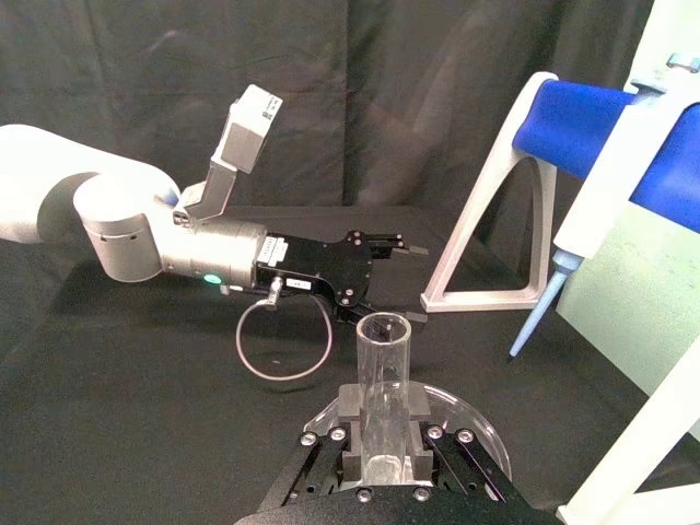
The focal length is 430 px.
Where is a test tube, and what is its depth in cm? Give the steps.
Position in the image: (383, 333)
Edge pixels: (360, 398), (407, 398)
Apparent size = 407 - 360 = 47 px
Real size ≈ 1.5 cm
Distance = focal length * real size / apparent size = 430 * 1.5 / 47 = 13.7 cm
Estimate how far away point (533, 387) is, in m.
0.432
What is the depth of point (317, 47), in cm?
67.2
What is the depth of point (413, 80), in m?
0.727
